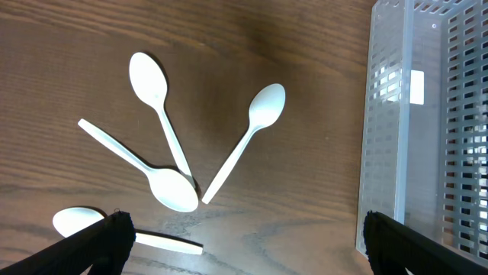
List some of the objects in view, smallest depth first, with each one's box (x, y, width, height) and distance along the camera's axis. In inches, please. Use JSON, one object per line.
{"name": "white plastic spoon", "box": [53, 207, 150, 47], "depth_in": 10.7}
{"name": "white plastic spoon", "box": [79, 119, 119, 93], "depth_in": 11.1}
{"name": "white plastic spoon", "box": [129, 52, 66, 136], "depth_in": 11.4}
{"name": "white plastic spoon", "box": [202, 84, 83, 120], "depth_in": 11.9}
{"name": "white plastic basket", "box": [356, 0, 132, 267], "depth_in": 12.4}

